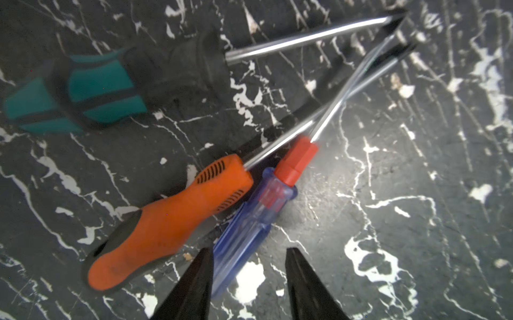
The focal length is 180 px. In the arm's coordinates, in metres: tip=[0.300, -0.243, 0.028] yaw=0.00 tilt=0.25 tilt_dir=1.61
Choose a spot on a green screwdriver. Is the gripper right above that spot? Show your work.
Green screwdriver: pixel (83, 94)
Spot straight below the gripper: (251, 256)
Offset right in the image ≈ -0.065 m
Offset up in the image ≈ 0.078 m
Image right, in the arm's axes = (cos(yaw), sin(yaw)) = (cos(0.00), sin(0.00)) = (1.000, 0.000)
Image up, in the arm's axes = (-sin(yaw), cos(yaw)) = (0.000, 1.000)
Move = offset right · image right + offset up · image up = -0.065 · (1.000, 0.000) + 0.078 · (0.000, 1.000) = (-0.065, 0.078) m
Target = tip + move = (0.300, -0.243) + (-0.065, 0.078) = (0.235, -0.165) m
Distance to move = √((-0.065)² + 0.078²) = 0.102 m
Lined up (within 0.02 m)? 0.102 ≥ 0.02, so no
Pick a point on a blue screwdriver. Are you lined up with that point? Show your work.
Blue screwdriver: pixel (250, 219)
Spot straight below the gripper: (251, 256)
Offset right in the image ≈ 0.000 m
Offset up in the image ≈ 0.021 m
Image right, in the arm's axes = (cos(yaw), sin(yaw)) = (cos(0.00), sin(0.00)) = (1.000, 0.000)
Image up, in the arm's axes = (-sin(yaw), cos(yaw)) = (0.000, 1.000)
Move = offset right · image right + offset up · image up = 0.000 · (1.000, 0.000) + 0.021 · (0.000, 1.000) = (0.000, 0.021) m
Target = tip + move = (0.300, -0.243) + (0.000, 0.021) = (0.300, -0.222) m
Distance to move = √(0.000² + 0.021²) = 0.021 m
Lined up (within 0.02 m)? 0.021 ≥ 0.02, so no
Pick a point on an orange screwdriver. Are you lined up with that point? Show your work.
Orange screwdriver: pixel (166, 224)
Spot straight below the gripper: (251, 256)
Offset right in the image ≈ -0.040 m
Offset up in the image ≈ 0.022 m
Image right, in the arm's axes = (cos(yaw), sin(yaw)) = (cos(0.00), sin(0.00)) = (1.000, 0.000)
Image up, in the arm's axes = (-sin(yaw), cos(yaw)) = (0.000, 1.000)
Move = offset right · image right + offset up · image up = -0.040 · (1.000, 0.000) + 0.022 · (0.000, 1.000) = (-0.040, 0.022) m
Target = tip + move = (0.300, -0.243) + (-0.040, 0.022) = (0.260, -0.221) m
Distance to move = √((-0.040)² + 0.022²) = 0.046 m
Lined up (within 0.02 m)? 0.046 ≥ 0.02, so no
